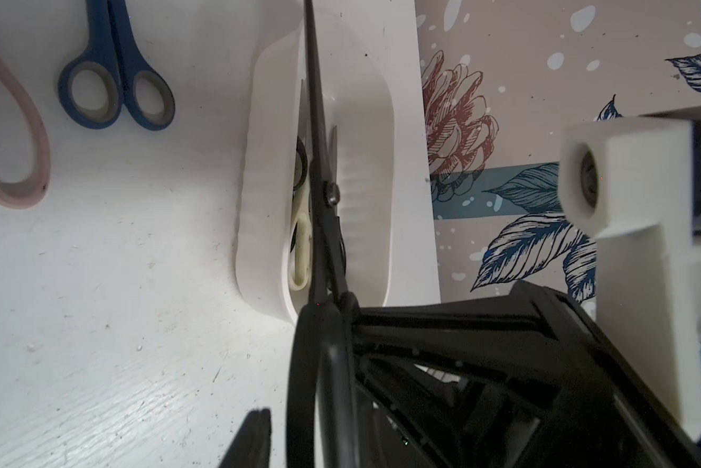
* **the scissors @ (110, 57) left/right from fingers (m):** 0.120 left
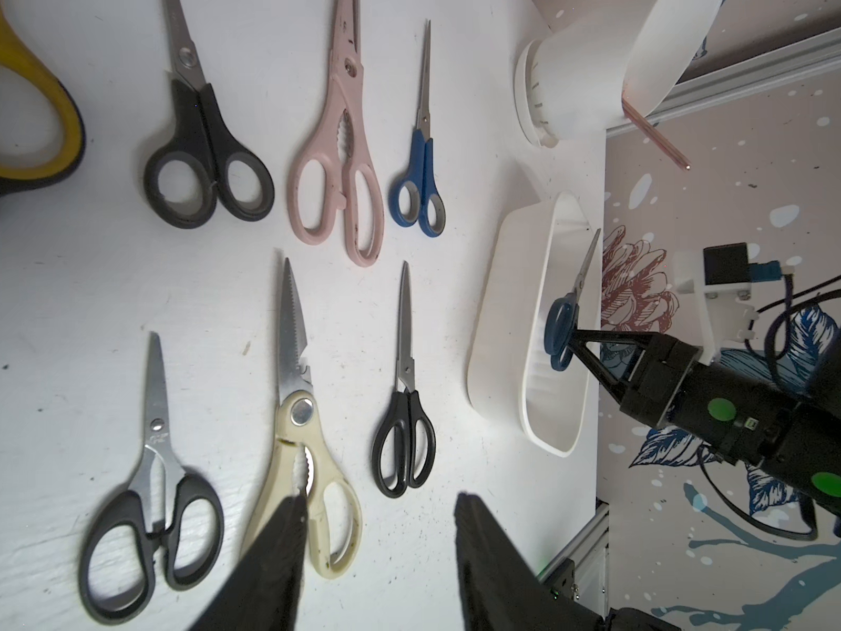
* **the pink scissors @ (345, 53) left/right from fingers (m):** 0.025 left
